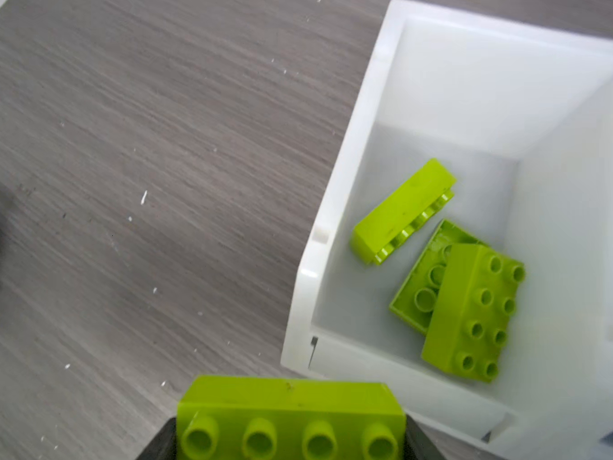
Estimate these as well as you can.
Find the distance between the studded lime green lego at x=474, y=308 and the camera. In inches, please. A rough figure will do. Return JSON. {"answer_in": 6}
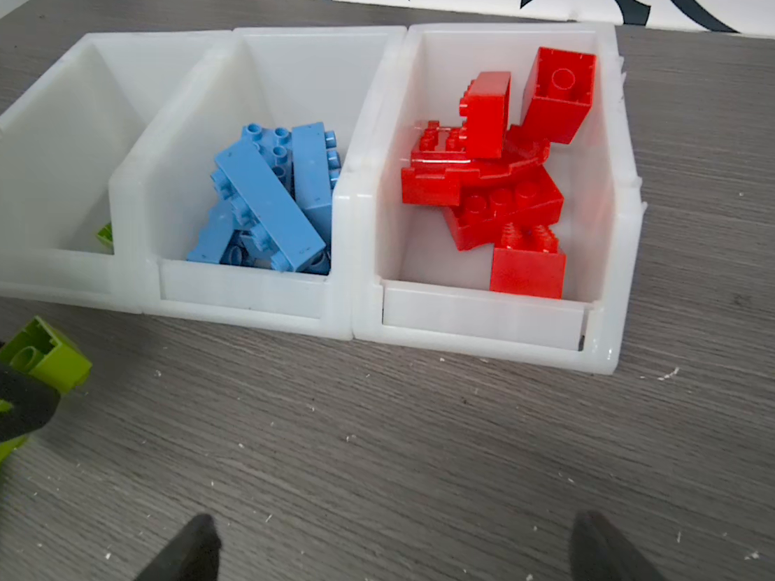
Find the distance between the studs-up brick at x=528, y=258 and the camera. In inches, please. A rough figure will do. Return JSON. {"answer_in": 8}
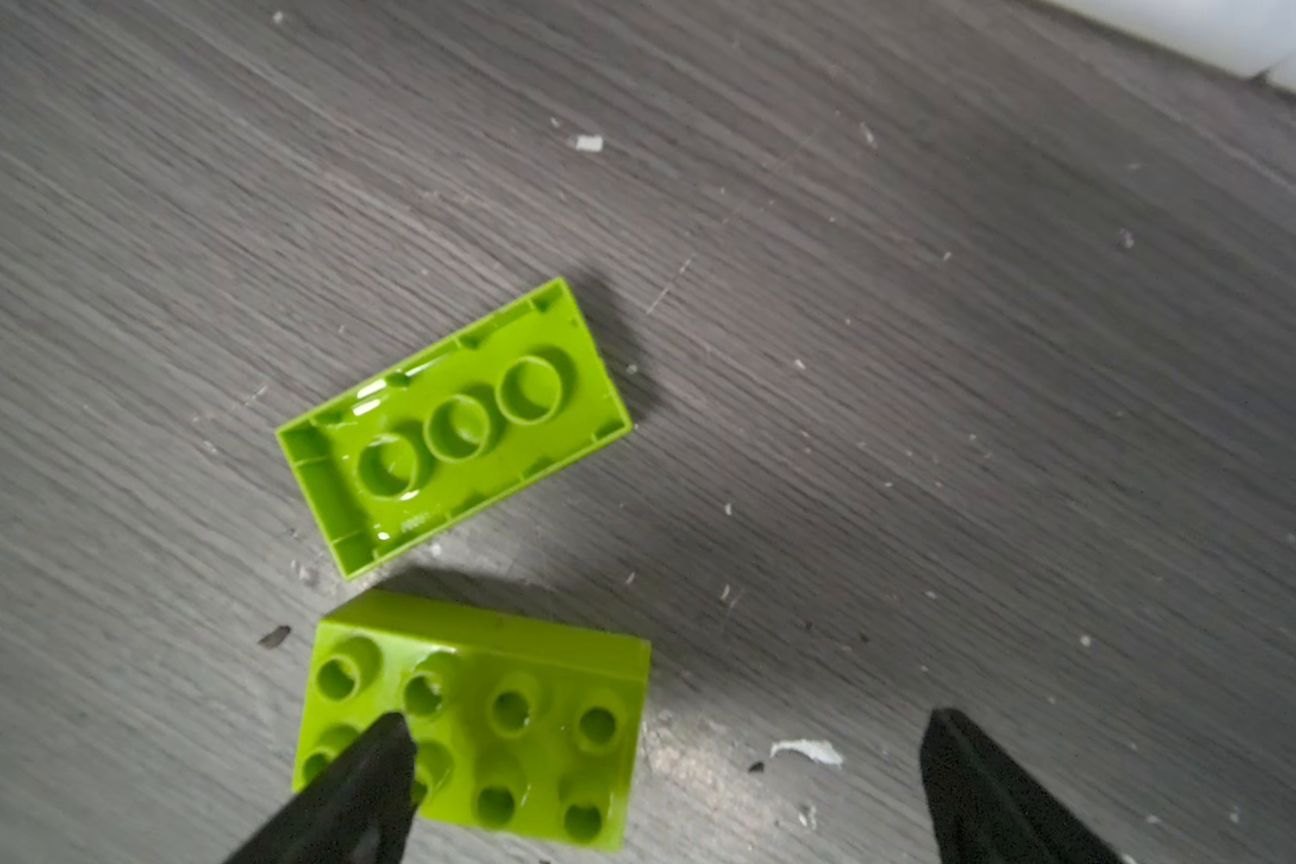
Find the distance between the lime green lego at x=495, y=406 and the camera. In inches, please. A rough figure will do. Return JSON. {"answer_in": 5}
